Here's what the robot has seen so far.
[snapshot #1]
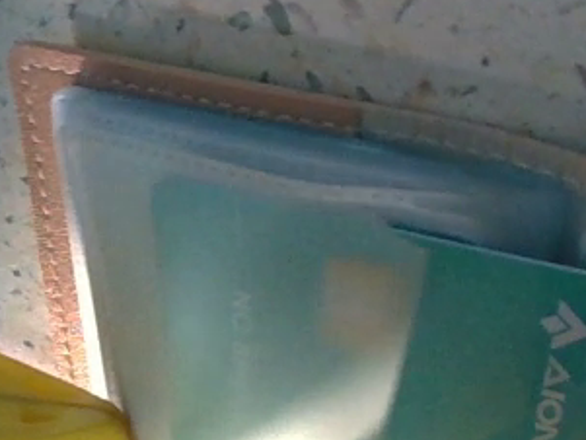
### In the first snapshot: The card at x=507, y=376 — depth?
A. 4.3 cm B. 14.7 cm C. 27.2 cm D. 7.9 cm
D. 7.9 cm

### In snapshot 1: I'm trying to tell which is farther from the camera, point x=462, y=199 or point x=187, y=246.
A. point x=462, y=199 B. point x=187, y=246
B. point x=187, y=246

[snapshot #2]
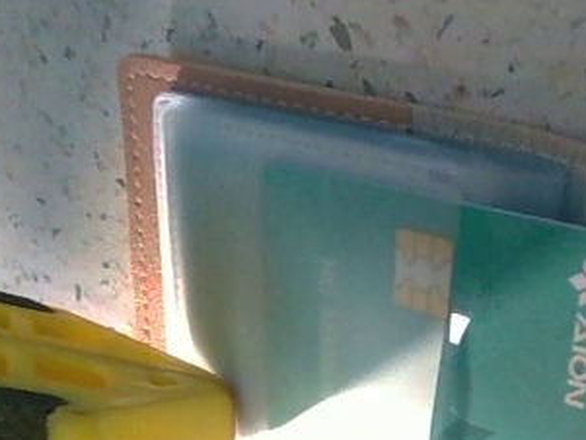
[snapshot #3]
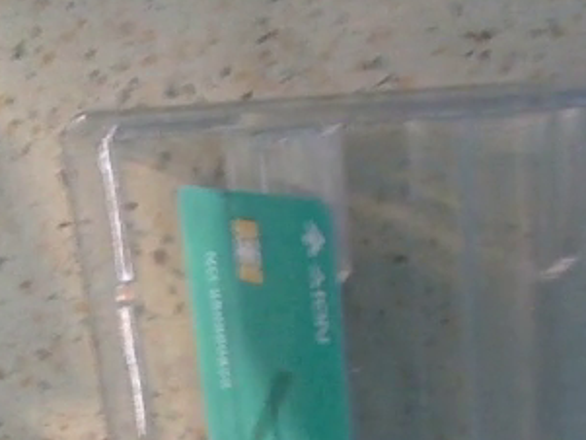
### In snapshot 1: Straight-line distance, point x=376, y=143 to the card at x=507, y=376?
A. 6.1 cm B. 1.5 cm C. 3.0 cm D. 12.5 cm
C. 3.0 cm

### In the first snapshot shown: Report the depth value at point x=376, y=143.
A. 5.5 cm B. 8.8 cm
B. 8.8 cm

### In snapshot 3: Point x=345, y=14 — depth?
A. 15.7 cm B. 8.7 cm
A. 15.7 cm

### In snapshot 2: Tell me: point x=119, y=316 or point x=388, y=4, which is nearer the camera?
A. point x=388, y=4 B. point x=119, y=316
A. point x=388, y=4

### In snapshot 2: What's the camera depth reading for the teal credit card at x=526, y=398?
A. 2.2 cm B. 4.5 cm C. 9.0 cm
C. 9.0 cm

